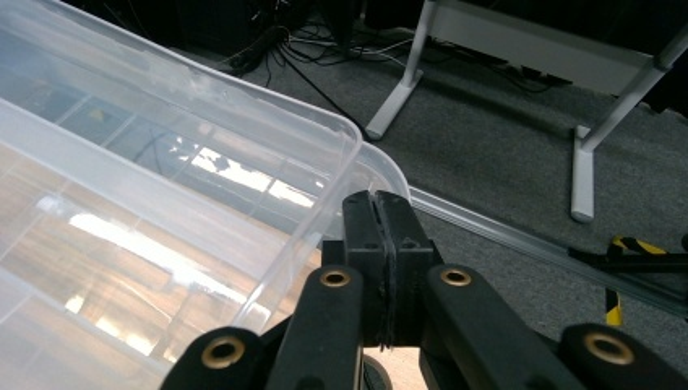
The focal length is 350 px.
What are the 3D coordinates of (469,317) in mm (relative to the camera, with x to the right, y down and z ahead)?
(22, 21, 60)

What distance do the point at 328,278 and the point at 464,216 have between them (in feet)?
3.79

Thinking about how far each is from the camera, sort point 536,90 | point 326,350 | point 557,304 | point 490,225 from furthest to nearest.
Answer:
point 536,90
point 490,225
point 557,304
point 326,350

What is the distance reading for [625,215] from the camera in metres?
1.22

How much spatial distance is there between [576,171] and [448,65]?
2.428ft

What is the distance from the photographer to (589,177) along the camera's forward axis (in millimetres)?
1263

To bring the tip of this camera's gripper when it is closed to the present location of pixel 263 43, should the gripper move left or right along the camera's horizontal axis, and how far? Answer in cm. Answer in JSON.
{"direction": "left", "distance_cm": 34.2}

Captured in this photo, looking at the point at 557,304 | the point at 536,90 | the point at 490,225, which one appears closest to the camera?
the point at 557,304

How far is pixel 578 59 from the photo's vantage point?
1193 mm

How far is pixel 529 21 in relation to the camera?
1199mm

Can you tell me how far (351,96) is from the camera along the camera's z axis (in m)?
1.46

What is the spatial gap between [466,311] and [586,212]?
53.47 inches

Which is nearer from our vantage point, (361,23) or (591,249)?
(591,249)

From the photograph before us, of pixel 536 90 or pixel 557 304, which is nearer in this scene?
pixel 557 304

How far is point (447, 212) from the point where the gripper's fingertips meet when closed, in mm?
1099

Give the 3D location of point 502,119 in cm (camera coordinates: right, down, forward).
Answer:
(66.3, -31.4, 146.9)

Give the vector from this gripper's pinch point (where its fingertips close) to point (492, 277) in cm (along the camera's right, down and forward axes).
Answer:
(43.4, 23.8, 93.4)

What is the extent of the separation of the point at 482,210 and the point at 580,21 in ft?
2.54

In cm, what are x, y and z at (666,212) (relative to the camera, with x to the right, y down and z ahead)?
(114.9, 6.2, 124.7)

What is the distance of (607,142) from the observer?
1.44m

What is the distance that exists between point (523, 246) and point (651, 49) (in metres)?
0.77

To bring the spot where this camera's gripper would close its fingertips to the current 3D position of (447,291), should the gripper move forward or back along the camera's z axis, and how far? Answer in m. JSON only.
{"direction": "back", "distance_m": 0.045}

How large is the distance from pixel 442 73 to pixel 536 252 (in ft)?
2.99

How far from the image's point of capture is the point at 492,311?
0.201 ft

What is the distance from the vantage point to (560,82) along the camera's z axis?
1624 millimetres

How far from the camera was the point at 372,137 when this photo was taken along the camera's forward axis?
1.31m
